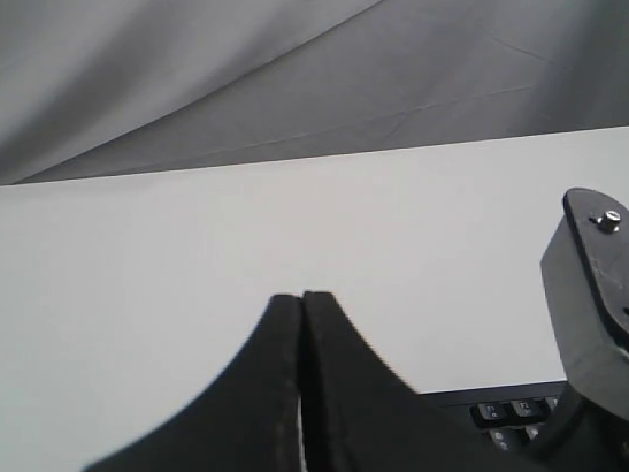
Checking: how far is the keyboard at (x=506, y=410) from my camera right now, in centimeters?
32.1 centimeters.
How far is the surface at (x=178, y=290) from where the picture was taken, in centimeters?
44.9 centimeters.
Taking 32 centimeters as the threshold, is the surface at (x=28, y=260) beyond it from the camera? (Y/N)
Y.
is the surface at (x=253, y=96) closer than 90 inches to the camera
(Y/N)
Y.
